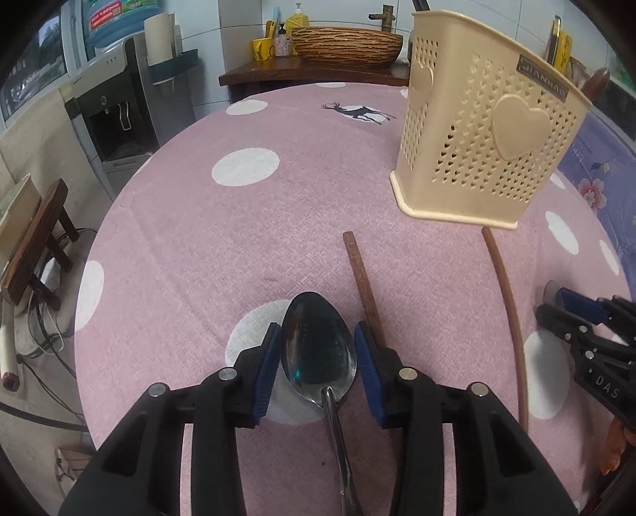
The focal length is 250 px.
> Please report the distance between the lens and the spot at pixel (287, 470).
8.8 cm.
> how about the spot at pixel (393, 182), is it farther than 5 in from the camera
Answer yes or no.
Yes.
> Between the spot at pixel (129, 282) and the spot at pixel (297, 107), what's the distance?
32.6 cm.
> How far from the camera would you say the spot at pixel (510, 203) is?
15.7 cm.
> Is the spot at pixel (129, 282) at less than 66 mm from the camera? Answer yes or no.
No.
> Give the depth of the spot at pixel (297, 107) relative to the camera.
31.4 cm.
